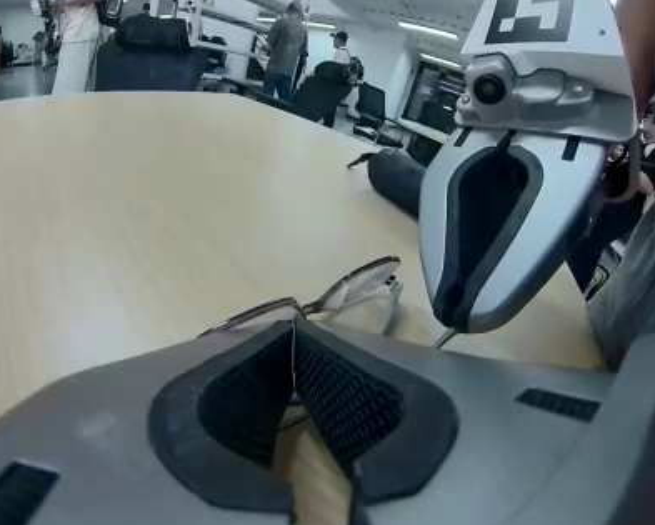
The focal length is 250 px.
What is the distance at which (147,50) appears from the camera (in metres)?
0.65

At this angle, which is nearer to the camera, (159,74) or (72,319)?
(72,319)

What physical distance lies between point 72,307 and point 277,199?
20.6 centimetres

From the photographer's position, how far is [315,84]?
4.500ft

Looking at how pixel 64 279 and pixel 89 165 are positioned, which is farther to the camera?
pixel 89 165

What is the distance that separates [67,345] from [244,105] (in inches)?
27.82

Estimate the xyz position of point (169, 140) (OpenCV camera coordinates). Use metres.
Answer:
(-0.222, -0.165, 0.280)

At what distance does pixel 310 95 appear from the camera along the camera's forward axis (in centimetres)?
138.5

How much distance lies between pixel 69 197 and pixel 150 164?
0.344ft

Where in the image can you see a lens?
(362, 287)

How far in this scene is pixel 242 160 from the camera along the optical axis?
1.001ft

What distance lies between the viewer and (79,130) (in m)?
0.21

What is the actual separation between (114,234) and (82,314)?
0.07m

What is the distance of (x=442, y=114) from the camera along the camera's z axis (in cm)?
221.9

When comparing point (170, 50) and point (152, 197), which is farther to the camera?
point (170, 50)

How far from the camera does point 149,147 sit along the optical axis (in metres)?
0.25

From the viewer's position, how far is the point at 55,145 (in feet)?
0.56

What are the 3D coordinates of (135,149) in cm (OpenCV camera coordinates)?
(-23.6, -13.1, 23.3)
